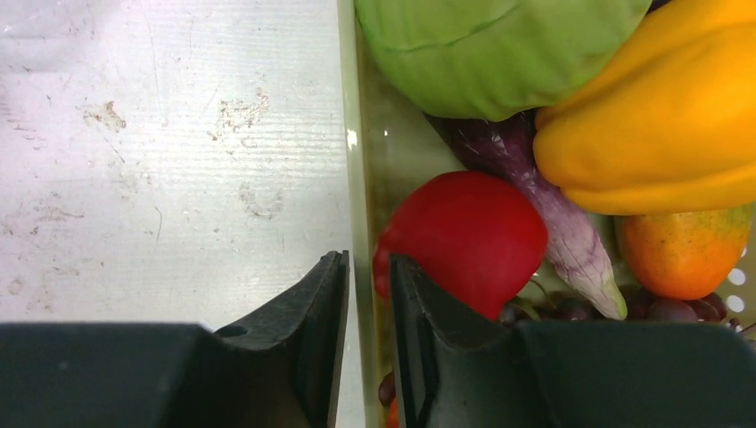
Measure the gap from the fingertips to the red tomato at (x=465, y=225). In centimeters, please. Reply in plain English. The distance from the fingertips to the red tomato at (x=465, y=225) is 4.0 centimeters.
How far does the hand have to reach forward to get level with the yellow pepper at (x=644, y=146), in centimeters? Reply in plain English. Only counting the approach direction, the yellow pepper at (x=644, y=146) is forward of the fingertip plane by 1.7 centimeters.
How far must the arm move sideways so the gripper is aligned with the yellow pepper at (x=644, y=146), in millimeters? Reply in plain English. Centering the tool tip on the yellow pepper at (x=644, y=146) calls for a sideways translation of 93 millimeters right.
